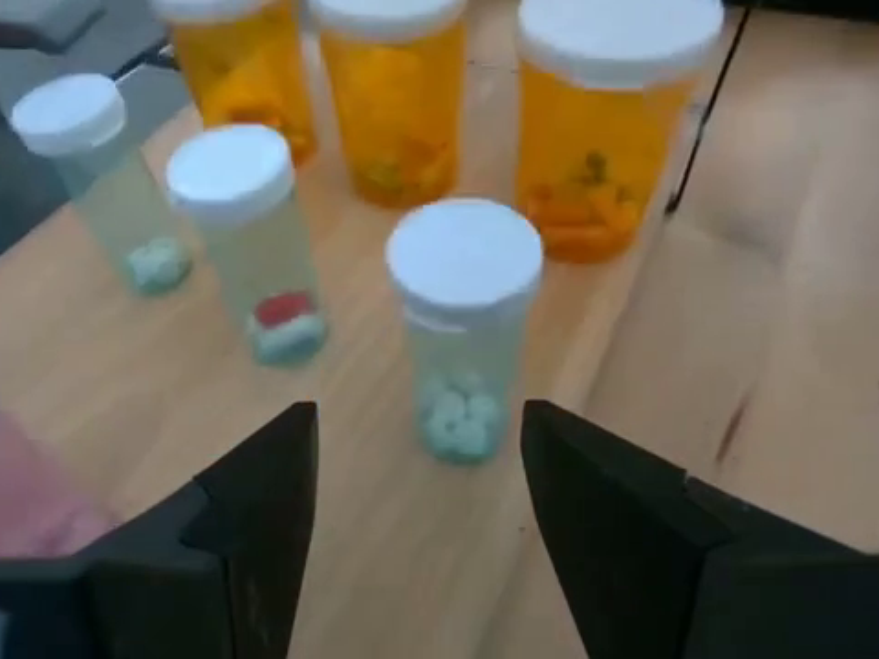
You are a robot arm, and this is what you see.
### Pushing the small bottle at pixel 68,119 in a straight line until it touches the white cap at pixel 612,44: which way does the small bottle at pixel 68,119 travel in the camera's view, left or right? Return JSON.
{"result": "right"}

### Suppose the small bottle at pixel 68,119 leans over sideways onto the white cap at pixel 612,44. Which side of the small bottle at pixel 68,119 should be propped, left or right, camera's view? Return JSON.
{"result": "right"}

